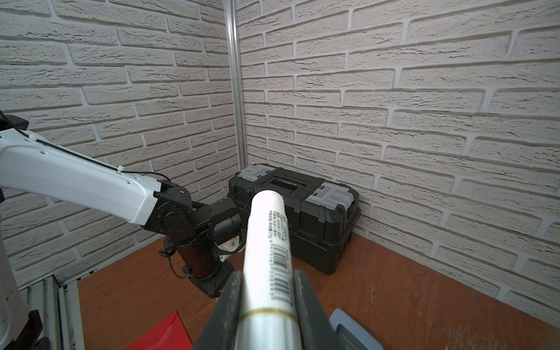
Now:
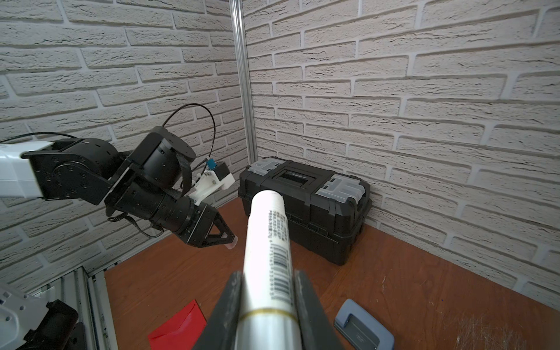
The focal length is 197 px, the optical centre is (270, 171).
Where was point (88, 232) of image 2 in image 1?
[63, 237]
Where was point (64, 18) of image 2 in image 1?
[51, 12]
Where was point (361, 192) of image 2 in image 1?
[350, 200]
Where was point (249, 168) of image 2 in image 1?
[239, 174]
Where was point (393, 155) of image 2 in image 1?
[381, 164]
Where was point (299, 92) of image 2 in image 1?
[291, 100]
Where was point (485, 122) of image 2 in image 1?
[466, 134]
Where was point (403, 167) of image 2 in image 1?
[391, 176]
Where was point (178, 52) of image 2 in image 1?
[170, 55]
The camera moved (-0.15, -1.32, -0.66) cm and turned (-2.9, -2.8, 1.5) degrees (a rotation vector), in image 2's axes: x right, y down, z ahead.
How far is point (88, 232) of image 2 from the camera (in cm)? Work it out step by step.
Same point in image 1: (63, 237)
Lens distortion: small
Corrected for the turn = (63, 237) rotated by (2.9, 2.8, -1.5) degrees = (87, 228)
Disparity in y = 228 − 232 = -4 px, too small to triangulate
Depth by eye ≈ 62.8 cm
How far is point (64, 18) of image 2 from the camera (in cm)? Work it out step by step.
Same point in image 1: (51, 12)
Lens distortion: small, but non-square pixels can throw off triangulation
Depth by eye ≈ 48.5 cm
